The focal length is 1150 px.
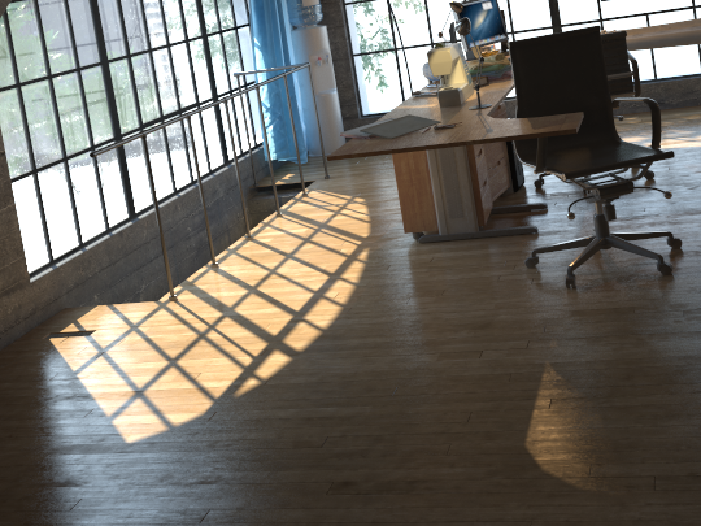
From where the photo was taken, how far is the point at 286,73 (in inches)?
294

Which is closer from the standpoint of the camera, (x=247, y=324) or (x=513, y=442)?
(x=513, y=442)

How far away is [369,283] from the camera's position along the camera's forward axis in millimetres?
5382

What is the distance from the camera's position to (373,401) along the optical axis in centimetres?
398

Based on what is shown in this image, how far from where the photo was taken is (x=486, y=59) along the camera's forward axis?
612 centimetres

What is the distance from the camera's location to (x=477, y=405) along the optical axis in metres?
3.82

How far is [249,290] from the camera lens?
18.4 ft

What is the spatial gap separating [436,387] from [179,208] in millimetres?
3532

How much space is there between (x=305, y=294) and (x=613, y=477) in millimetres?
2388

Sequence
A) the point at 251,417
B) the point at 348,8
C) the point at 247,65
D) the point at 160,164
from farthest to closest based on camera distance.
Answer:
the point at 348,8 → the point at 247,65 → the point at 160,164 → the point at 251,417

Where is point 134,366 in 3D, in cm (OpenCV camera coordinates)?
(-88, 42, 474)

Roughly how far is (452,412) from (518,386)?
0.27 m

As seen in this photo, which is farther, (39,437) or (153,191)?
(153,191)

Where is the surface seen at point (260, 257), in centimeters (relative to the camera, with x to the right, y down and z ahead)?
(-48, -3, 620)

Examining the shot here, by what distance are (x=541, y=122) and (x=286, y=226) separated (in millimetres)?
2670

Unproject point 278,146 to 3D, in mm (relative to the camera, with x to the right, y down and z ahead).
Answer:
(-536, -865, 8501)

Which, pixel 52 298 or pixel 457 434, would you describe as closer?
pixel 457 434

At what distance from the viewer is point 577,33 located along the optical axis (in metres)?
5.06

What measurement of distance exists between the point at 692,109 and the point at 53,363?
545 cm

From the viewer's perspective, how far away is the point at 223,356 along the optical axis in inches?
185

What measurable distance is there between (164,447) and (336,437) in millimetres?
586

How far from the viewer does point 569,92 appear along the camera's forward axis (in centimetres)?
511

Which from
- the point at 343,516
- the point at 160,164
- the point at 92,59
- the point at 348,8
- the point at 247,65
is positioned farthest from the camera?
the point at 92,59
